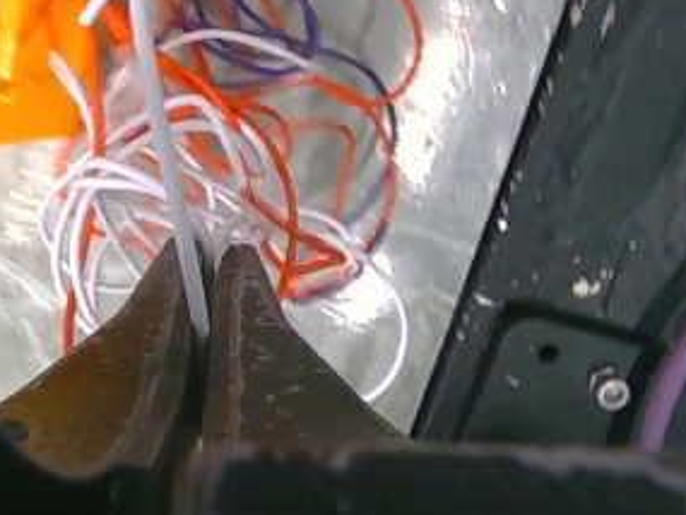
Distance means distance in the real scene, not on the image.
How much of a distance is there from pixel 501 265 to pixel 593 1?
0.083 metres

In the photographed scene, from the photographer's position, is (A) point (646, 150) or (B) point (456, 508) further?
(A) point (646, 150)

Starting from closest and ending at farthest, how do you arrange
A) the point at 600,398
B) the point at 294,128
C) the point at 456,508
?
the point at 456,508 → the point at 294,128 → the point at 600,398

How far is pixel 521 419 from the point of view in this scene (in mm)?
308

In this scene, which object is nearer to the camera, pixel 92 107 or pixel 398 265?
pixel 92 107

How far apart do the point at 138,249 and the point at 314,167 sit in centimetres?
5.7

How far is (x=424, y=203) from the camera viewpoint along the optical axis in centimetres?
28.6

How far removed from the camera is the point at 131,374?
91 mm

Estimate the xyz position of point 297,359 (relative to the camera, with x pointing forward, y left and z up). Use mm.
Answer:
(98, 5, -10)

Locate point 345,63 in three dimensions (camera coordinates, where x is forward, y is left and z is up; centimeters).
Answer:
(26.9, -0.1, 5.6)

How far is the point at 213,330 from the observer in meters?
0.106

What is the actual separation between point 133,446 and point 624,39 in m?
0.232

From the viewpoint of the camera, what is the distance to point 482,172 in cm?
28.4

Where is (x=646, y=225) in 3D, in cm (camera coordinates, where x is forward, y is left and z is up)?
(29.0, -9.0, 1.0)

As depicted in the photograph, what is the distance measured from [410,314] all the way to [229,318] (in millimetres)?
195

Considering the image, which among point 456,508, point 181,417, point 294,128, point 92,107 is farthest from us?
point 294,128

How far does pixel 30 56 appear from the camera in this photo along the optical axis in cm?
22.1

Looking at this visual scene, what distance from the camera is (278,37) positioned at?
10.39 inches

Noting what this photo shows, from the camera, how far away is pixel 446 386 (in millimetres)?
308

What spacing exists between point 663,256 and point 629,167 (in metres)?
0.030

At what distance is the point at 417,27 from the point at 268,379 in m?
0.192

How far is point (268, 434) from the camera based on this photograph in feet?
0.260
